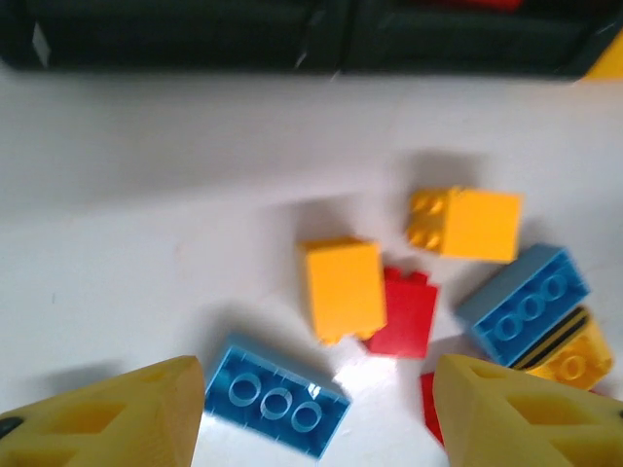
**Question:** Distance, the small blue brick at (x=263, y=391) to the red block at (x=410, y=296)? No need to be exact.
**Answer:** The distance is about 8 centimeters.

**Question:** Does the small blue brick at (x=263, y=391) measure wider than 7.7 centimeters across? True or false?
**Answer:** False

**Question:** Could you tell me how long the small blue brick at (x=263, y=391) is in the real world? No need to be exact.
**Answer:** Roughly 6 centimeters at its longest.

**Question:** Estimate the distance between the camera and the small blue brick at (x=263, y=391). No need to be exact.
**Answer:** The small blue brick at (x=263, y=391) sits about 17 centimeters away.

